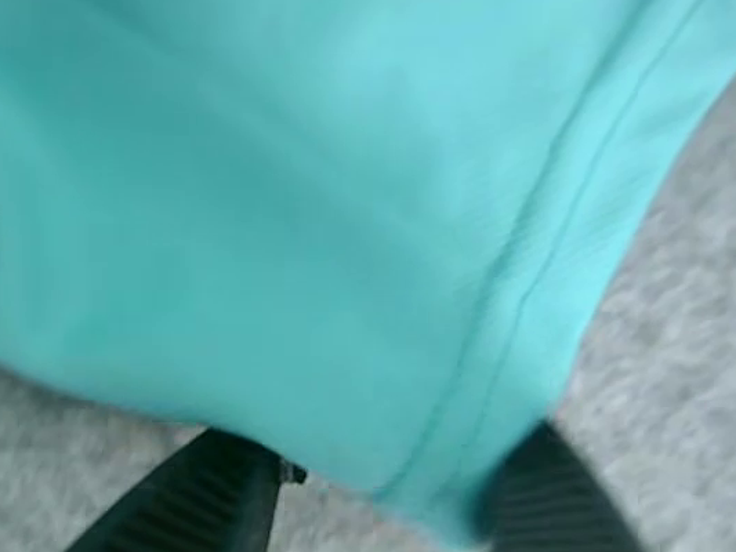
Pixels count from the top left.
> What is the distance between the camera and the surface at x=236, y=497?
Looks like 9.4 cm.
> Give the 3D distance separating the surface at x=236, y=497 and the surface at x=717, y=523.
9.9 cm or so.
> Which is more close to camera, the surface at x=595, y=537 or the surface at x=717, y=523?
It's the surface at x=595, y=537.
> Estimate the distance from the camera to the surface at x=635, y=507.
I'd estimate 12.5 cm.
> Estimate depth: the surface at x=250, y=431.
11.1 cm.
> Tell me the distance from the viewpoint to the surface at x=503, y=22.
I'd say 11.2 cm.
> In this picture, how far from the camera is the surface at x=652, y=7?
Around 11.0 cm.
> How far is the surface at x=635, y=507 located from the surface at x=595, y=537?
The distance is about 5.0 cm.
